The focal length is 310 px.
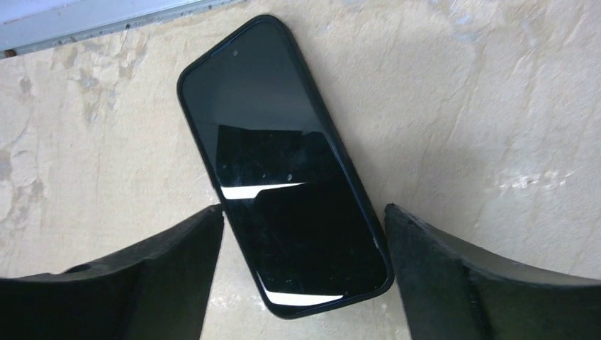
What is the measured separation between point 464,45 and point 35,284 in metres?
0.161

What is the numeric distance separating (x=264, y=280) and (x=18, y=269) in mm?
244

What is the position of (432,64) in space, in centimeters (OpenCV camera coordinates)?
(5.8, -5.1, 14.0)

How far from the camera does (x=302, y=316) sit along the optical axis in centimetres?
16.7

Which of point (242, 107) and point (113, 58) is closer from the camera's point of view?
point (242, 107)

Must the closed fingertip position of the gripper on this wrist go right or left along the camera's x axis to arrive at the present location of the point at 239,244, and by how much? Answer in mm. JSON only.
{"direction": "left", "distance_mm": 36}

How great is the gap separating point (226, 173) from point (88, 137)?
0.124 metres

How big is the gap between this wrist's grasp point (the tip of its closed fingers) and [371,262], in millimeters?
37

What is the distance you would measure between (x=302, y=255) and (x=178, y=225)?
0.069 meters

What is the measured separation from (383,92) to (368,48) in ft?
0.075

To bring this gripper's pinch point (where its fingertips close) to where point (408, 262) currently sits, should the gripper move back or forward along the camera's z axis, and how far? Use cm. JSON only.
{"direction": "back", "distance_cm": 3.1}

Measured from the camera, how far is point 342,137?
157 mm

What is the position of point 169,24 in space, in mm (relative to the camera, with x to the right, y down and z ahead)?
(-83, -92, 186)

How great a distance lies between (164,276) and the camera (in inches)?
3.46

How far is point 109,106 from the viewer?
209 millimetres

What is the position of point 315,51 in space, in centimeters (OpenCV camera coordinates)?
(0.5, -6.3, 15.8)

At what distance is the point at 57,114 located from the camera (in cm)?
22.8

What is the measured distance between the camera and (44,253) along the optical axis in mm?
248

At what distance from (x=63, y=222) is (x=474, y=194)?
0.284 m

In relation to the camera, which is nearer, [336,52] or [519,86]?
[519,86]

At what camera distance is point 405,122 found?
0.481ft

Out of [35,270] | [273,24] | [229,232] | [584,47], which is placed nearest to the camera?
[584,47]

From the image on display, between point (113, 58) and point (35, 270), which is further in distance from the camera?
point (35, 270)

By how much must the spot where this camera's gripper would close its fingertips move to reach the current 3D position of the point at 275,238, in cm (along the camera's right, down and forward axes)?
(-1.5, 0.8, 1.7)

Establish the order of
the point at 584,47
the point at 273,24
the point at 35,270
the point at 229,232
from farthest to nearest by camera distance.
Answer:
the point at 35,270
the point at 229,232
the point at 273,24
the point at 584,47

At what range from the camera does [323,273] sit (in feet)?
0.517

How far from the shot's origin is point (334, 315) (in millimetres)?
168
